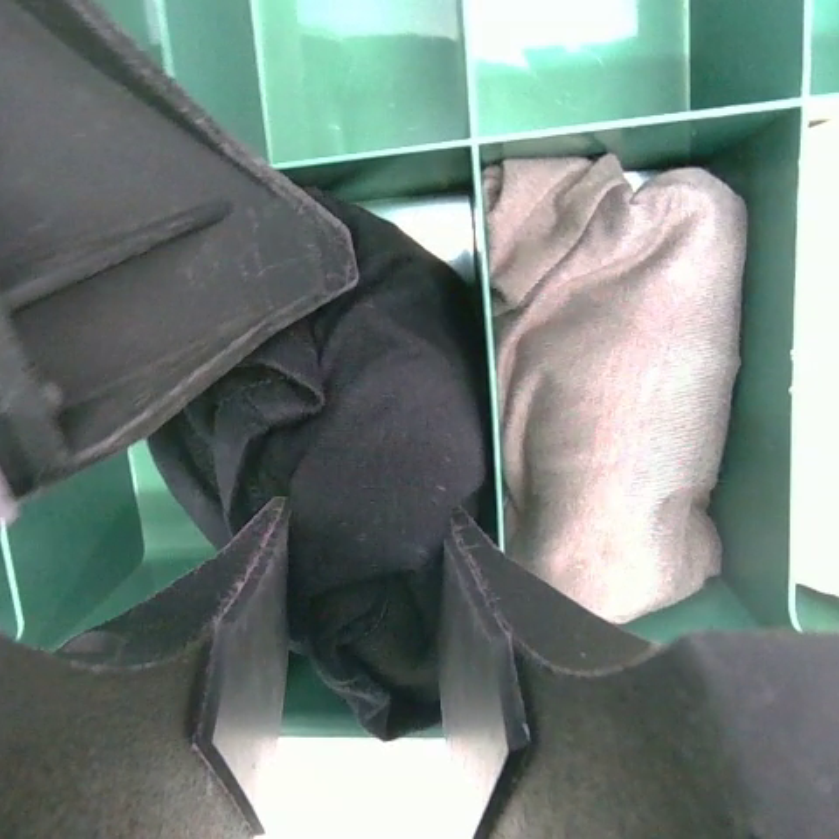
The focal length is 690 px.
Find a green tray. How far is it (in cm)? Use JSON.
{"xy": [581, 88], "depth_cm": 18.4}
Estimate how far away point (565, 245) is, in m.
0.149
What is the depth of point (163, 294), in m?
0.106
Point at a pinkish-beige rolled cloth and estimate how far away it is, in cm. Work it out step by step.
Pixel: (605, 367)
Endpoints: (614, 155), (633, 620)
Apparent size = sqrt((633 - 614)^2 + (620 - 155)^2) = 465 px
Actual size: about 10.4 cm
Distance = focal length * actual size / apparent size = 690 * 10.4 / 465 = 15.4 cm
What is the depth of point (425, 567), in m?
0.125
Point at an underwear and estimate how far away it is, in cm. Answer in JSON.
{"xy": [390, 436], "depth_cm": 13.4}
